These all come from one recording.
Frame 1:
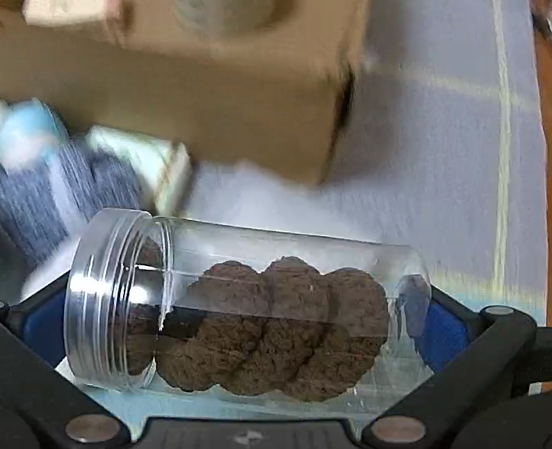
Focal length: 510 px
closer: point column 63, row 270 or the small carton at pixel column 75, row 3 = point column 63, row 270
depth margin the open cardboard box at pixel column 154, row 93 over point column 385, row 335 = 5.6 in
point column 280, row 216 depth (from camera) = 11.4 in
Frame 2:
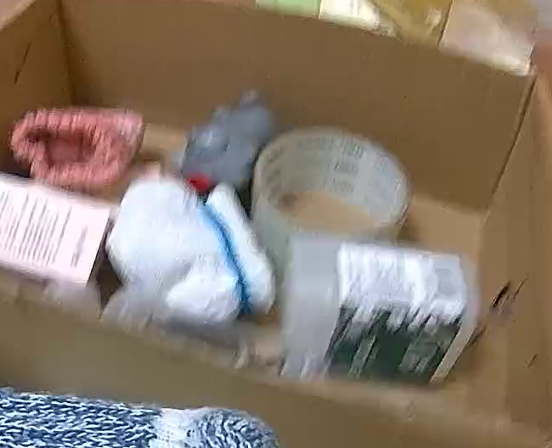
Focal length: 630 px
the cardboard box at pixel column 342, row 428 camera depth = 7.5 in
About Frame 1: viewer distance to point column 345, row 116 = 10.1 in
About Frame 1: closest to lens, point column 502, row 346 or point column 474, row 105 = point column 502, row 346
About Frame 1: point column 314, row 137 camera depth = 10.4 in
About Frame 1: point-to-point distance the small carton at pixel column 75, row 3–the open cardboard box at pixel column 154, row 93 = 6.4 in
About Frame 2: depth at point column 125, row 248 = 11.4 in
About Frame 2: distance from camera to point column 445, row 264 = 10.8 in
